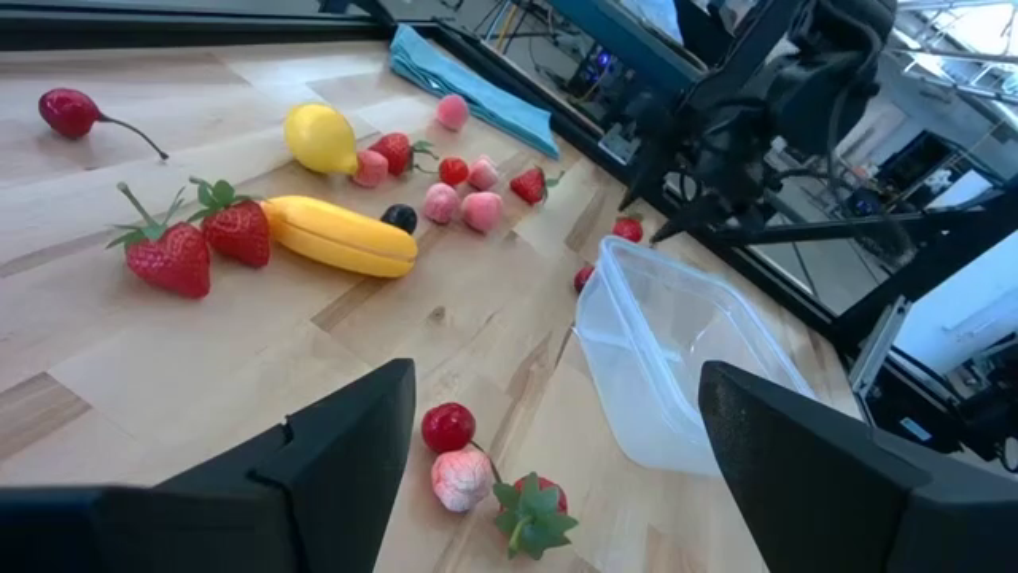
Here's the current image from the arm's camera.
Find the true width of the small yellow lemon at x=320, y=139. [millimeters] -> 54
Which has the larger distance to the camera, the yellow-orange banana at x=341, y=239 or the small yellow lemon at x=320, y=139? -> small yellow lemon
